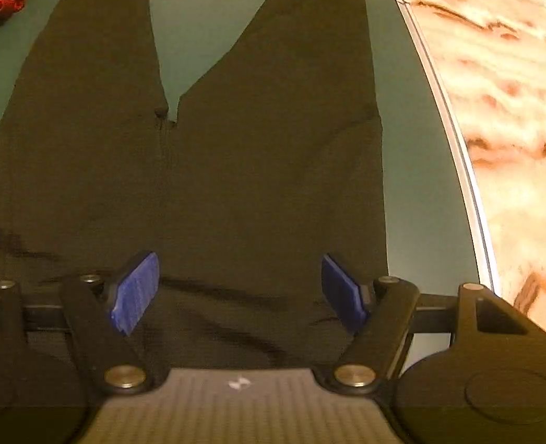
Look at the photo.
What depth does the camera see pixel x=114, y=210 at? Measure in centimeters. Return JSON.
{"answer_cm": 25.7}
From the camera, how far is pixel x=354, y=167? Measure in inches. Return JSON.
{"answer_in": 11.7}
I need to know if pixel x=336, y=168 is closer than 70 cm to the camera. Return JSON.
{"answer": true}
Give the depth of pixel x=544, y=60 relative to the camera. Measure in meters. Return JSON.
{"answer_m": 0.474}
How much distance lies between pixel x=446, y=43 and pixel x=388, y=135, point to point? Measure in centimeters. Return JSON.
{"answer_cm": 23.4}
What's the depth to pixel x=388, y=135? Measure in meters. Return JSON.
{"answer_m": 0.331}
